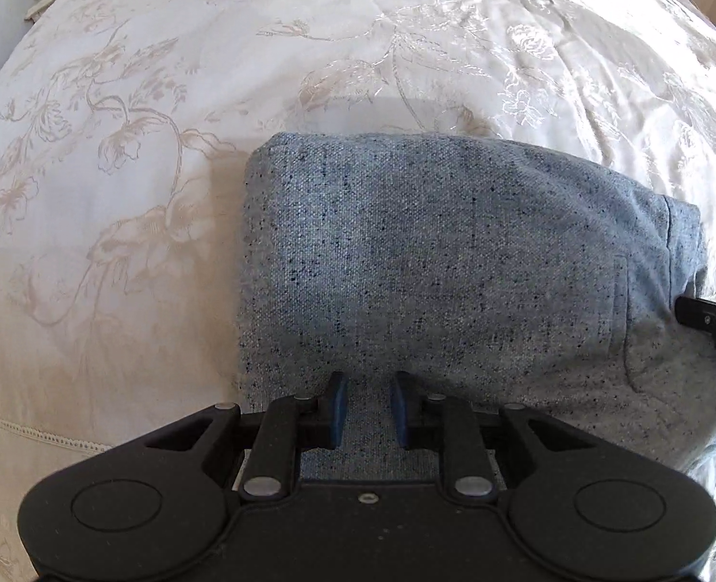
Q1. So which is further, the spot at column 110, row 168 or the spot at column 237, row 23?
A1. the spot at column 237, row 23

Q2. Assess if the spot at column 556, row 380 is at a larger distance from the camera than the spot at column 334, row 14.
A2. no

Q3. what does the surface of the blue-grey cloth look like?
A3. woven with dark flecks

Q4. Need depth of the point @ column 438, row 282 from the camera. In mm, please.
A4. 133 millimeters

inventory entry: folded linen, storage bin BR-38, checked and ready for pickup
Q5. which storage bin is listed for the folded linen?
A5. BR-38

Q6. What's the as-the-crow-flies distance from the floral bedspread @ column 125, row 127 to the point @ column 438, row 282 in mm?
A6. 233 millimeters

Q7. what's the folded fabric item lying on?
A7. a pale floral bedspread

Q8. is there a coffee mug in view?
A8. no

